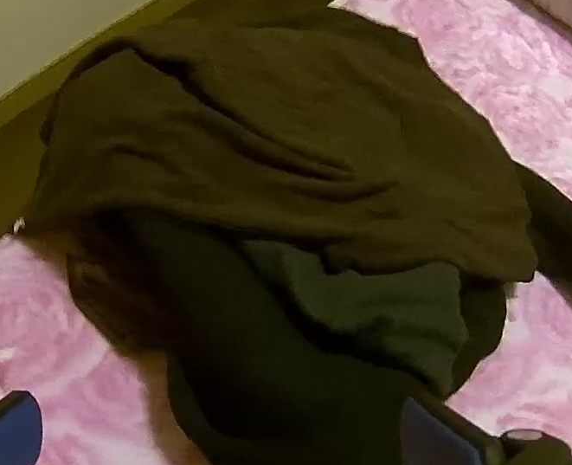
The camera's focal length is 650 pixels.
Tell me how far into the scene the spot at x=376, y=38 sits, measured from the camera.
Around 71.6 cm.
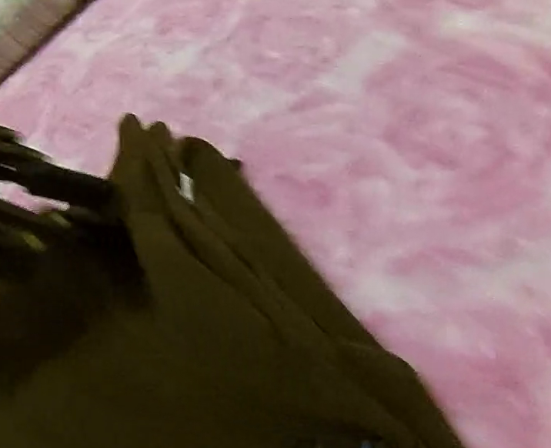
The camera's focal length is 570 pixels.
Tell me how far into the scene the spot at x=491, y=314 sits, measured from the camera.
Around 18.7 cm.
